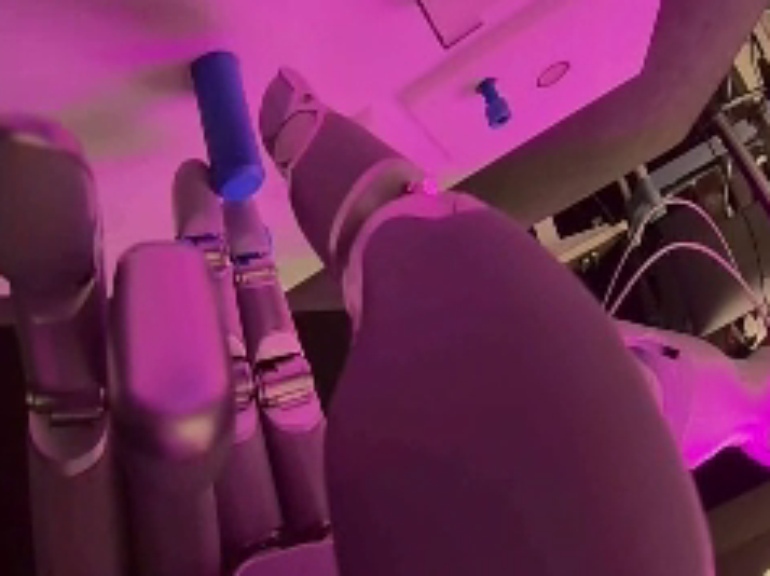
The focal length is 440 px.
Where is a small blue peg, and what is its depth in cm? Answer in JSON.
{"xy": [228, 121], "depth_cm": 12.4}
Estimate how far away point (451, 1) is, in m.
0.136
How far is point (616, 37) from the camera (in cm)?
23.1
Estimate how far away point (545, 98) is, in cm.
26.8
